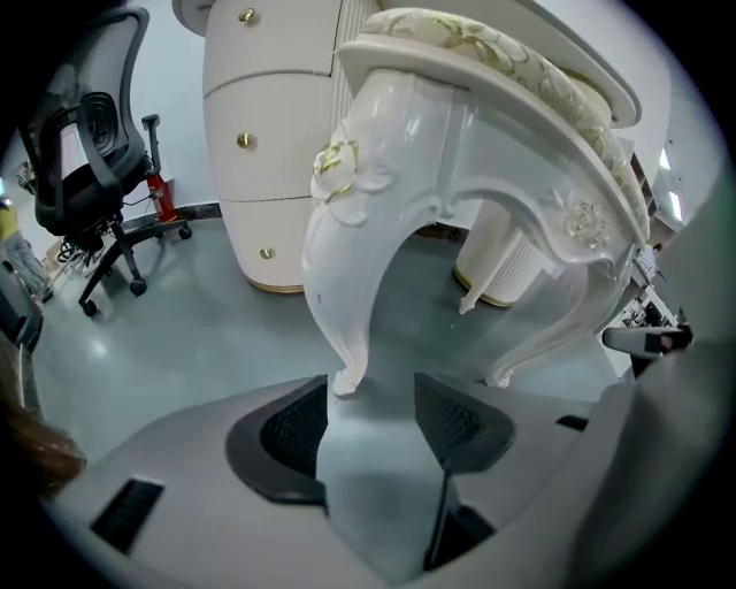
> Which is farther away in this picture, pixel (x=278, y=201) or pixel (x=235, y=276)?
pixel (x=235, y=276)
> Which is farther away in this picture, pixel (x=416, y=365) or pixel (x=248, y=300)?
pixel (x=248, y=300)
> Which is farther away in this picture, pixel (x=418, y=267) or pixel (x=254, y=196)?
pixel (x=418, y=267)
> What's the 3D distance pixel (x=416, y=365) to pixel (x=254, y=196)? (Unit: centimeters)
47.3
> distance from camera to pixel (x=374, y=442)? (Unit: centimeters)
25.0
> I'd like to know the distance between pixel (x=418, y=267) and pixel (x=235, y=276). (Unit: centimeters)
63.4
> What's the spatial distance between pixel (x=248, y=300) and pixel (x=278, y=201)? (Unit: centimeters)
30.7
